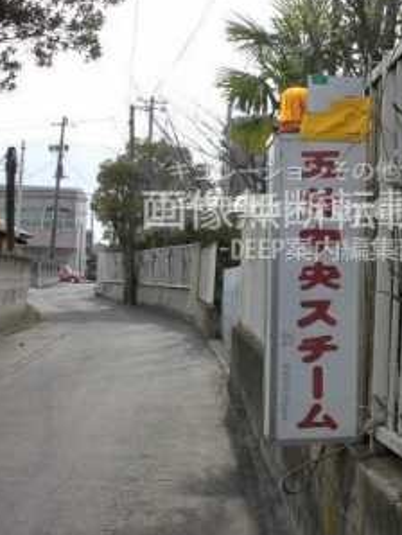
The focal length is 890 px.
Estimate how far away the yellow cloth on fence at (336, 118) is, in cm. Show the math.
Endpoints: (301, 121), (371, 121)
Actual span ≈ 30.3 cm
Span in the image = 371 - 301 = 70 px
Distance = focal length × actual span / span in the image = 890 × 30.3 / 70 = 385.2 cm
